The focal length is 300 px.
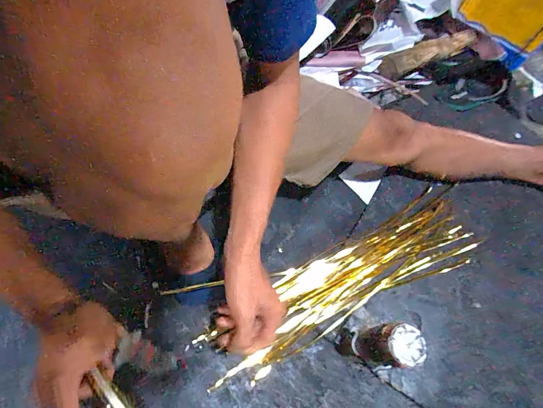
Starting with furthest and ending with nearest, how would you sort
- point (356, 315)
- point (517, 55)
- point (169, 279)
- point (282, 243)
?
point (517, 55) > point (282, 243) > point (356, 315) > point (169, 279)

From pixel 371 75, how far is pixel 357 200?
36.8 cm

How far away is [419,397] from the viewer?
1.573ft

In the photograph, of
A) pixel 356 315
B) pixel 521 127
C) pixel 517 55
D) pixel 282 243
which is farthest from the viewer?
pixel 517 55

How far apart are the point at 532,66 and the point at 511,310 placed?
92.8cm

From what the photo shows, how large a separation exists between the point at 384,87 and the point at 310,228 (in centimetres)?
44.6

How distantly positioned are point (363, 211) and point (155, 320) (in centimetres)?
44.3

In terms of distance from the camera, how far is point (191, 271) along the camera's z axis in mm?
486

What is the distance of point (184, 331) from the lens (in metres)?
0.506

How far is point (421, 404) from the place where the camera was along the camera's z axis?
1.560 feet

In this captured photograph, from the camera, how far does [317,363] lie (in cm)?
50.1

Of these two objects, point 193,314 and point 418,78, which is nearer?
point 193,314

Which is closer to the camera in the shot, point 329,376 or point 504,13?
point 329,376

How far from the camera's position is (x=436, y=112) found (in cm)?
81.6

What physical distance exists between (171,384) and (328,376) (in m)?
0.247

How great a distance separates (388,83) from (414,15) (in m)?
0.229

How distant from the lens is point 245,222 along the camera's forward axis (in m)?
0.372

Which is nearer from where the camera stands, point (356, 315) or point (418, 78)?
point (356, 315)

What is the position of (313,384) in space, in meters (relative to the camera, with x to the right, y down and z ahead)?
(0.068, 0.288, 0.487)

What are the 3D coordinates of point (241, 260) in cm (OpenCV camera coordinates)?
(-3.6, 6.7, 36.3)

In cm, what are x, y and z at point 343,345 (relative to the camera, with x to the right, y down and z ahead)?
(12.0, 23.7, 51.1)

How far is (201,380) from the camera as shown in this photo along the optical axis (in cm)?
48.0

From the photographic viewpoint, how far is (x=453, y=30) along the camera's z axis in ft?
2.805
